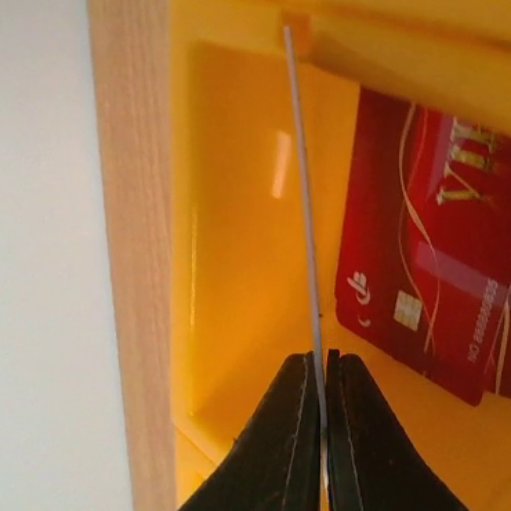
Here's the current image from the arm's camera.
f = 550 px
Is the robot's tool lined up with the yellow bin @ (x=228, y=223), allowing 1 cm of error? Yes or no?
no
Determine the axial distance between the fingertips and the yellow bin @ (x=228, y=223). Answer in centimeters. Digits only.
4.1
